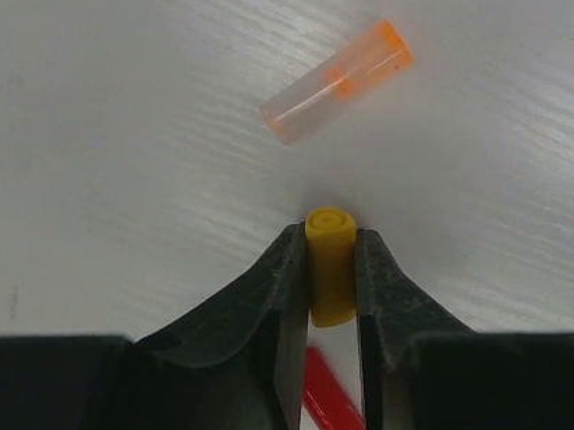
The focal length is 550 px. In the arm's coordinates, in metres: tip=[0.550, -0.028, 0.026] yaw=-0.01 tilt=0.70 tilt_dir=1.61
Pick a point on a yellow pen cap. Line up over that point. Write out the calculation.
Yellow pen cap: pixel (330, 279)
Spot straight below the gripper: (333, 236)
Offset right in the image ≈ 0.000 m
Offset up in the image ≈ -0.006 m
Image right, in the arm's axes = (cos(yaw), sin(yaw)) = (cos(-0.01), sin(-0.01)) = (1.000, -0.010)
Image up, in the arm's axes = (-sin(yaw), cos(yaw)) = (0.010, 1.000)
Move = offset right × image right + offset up × image up = 0.000 × (1.000, -0.010) + (-0.006) × (0.010, 1.000) = (0.000, -0.006) m
Target = tip + move = (0.550, -0.028) + (0.000, -0.006) = (0.550, -0.034) m
Length of the move = √(0.000² + (-0.006)²) = 0.006 m
Lined up to begin with (within 0.02 m)? 0.006 < 0.02, so yes
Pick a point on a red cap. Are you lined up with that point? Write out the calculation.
Red cap: pixel (330, 400)
Spot straight below the gripper: (333, 236)
Offset right in the image ≈ -0.001 m
Offset up in the image ≈ -0.050 m
Image right, in the arm's axes = (cos(yaw), sin(yaw)) = (cos(-0.01), sin(-0.01)) = (1.000, -0.010)
Image up, in the arm's axes = (-sin(yaw), cos(yaw)) = (0.010, 1.000)
Move = offset right × image right + offset up × image up = -0.001 × (1.000, -0.010) + (-0.050) × (0.010, 1.000) = (-0.002, -0.050) m
Target = tip + move = (0.550, -0.028) + (-0.002, -0.050) = (0.548, -0.078) m
Length of the move = √((-0.002)² + (-0.050)²) = 0.050 m
Lined up (within 0.02 m)? 0.050 ≥ 0.02, so no
